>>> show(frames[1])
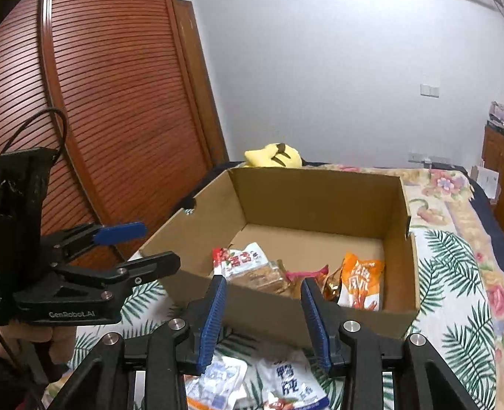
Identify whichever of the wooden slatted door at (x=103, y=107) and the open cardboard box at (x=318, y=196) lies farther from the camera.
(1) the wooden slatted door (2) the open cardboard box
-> (1) the wooden slatted door
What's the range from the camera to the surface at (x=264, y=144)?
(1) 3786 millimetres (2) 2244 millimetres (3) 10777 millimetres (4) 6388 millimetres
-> (2) 2244 millimetres
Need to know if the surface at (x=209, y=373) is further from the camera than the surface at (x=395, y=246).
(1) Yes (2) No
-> (2) No
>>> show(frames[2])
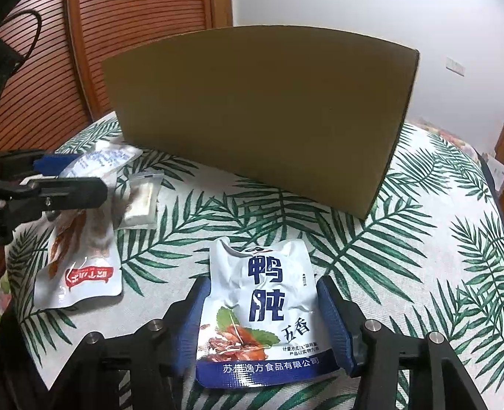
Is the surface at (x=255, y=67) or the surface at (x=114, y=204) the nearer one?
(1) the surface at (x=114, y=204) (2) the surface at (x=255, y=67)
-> (2) the surface at (x=255, y=67)
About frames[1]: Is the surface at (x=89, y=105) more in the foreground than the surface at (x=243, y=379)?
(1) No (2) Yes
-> (1) No
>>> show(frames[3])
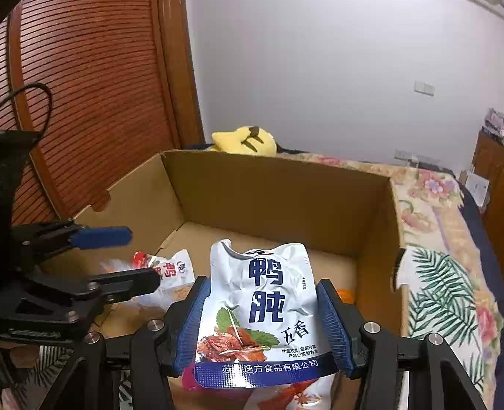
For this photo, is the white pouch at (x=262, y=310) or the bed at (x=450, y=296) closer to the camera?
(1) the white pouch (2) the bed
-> (1) the white pouch
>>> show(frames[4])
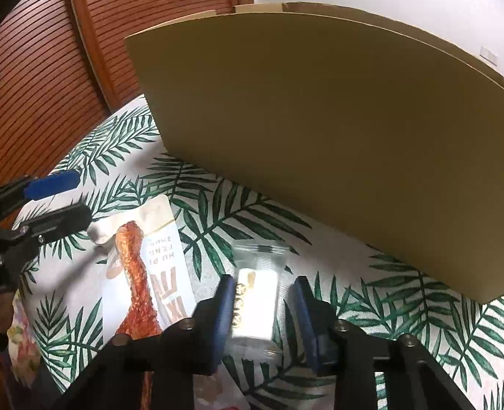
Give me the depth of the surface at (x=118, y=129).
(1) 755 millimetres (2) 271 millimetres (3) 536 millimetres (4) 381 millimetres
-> (2) 271 millimetres
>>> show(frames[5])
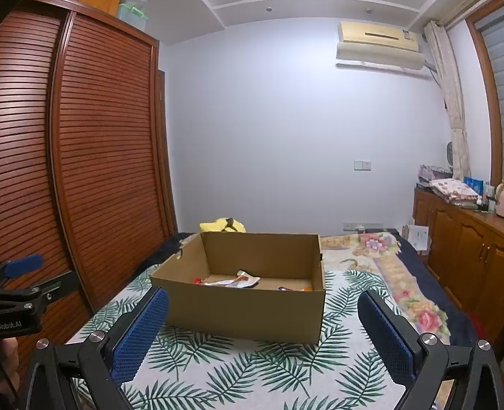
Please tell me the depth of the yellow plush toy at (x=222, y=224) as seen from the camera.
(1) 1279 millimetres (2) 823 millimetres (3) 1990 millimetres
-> (1) 1279 millimetres
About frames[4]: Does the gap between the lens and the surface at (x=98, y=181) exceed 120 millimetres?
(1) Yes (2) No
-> (1) Yes
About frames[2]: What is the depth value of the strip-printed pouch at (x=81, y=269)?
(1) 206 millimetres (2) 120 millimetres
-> (2) 120 millimetres
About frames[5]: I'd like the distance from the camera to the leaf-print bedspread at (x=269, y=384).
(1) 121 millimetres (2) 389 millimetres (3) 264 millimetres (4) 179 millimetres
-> (3) 264 millimetres
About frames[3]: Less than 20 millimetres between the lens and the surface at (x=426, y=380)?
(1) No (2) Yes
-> (1) No
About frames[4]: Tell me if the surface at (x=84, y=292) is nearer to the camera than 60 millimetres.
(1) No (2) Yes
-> (1) No
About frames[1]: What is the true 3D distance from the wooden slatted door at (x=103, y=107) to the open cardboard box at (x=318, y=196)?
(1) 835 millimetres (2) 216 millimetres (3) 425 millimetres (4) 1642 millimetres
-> (1) 835 millimetres
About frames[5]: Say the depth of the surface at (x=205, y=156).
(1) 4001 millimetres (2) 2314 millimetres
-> (2) 2314 millimetres
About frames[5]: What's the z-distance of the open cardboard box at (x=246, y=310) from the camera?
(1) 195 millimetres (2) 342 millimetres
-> (2) 342 millimetres
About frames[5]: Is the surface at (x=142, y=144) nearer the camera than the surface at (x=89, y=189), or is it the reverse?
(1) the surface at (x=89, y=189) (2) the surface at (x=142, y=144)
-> (1) the surface at (x=89, y=189)
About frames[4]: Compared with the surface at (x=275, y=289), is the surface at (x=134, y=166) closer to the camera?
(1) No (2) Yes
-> (1) No
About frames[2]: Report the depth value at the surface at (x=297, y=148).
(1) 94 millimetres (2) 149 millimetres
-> (2) 149 millimetres
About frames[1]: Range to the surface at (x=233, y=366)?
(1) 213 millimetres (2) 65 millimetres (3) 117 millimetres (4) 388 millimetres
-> (1) 213 millimetres
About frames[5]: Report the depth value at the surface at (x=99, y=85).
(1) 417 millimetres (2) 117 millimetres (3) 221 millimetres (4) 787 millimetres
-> (4) 787 millimetres
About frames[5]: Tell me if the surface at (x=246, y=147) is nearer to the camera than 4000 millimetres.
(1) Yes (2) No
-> (1) Yes
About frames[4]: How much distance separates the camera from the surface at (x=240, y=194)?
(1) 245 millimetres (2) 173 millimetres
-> (2) 173 millimetres
